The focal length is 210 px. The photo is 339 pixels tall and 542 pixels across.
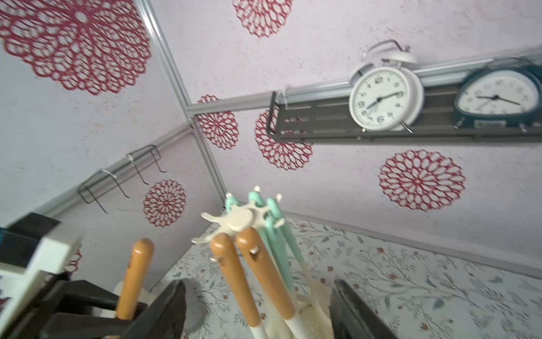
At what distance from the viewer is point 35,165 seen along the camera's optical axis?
0.501m

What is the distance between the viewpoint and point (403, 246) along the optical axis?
1.994 feet

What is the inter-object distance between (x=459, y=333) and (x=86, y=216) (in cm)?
93.9

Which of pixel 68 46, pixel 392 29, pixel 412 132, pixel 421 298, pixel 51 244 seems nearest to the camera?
pixel 51 244

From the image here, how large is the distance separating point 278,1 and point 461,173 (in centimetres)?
55.0

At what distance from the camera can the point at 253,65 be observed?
61.1cm

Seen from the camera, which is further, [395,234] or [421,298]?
[395,234]

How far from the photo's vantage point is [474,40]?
384 mm

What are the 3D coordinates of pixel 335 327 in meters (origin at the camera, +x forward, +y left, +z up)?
(0.091, -0.027, -0.062)

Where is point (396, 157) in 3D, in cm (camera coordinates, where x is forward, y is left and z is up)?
(55.6, -31.0, 2.8)

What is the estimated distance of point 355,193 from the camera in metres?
0.669

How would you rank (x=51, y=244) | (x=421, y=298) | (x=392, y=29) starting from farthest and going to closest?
(x=421, y=298)
(x=392, y=29)
(x=51, y=244)

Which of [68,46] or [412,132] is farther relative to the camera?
[68,46]

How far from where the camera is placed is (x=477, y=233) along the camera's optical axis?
55.4 centimetres

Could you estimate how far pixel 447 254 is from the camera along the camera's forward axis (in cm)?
56.4

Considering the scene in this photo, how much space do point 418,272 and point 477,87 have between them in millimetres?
404

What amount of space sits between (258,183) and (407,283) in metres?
0.546

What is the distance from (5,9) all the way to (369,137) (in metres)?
0.844

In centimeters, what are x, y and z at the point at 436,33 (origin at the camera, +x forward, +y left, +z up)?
(40.0, -29.1, 22.5)

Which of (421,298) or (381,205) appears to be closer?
(421,298)

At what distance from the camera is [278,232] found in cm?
21.6

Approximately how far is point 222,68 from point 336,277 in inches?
25.96

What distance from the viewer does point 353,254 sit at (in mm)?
627
